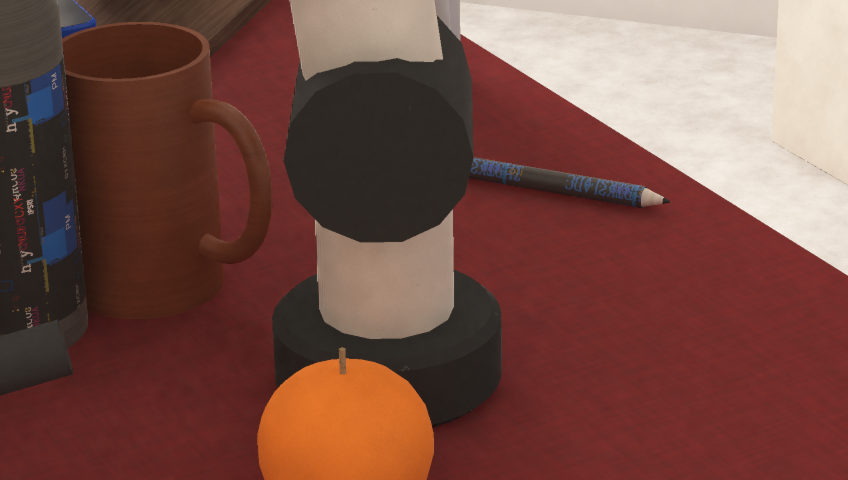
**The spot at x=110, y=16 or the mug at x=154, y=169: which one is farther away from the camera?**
spot at x=110, y=16

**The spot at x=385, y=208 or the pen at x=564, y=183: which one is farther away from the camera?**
pen at x=564, y=183

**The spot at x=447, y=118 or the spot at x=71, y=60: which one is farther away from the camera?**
spot at x=71, y=60

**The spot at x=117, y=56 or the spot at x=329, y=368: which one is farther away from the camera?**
spot at x=117, y=56

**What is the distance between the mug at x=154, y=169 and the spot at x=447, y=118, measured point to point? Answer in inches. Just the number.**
7

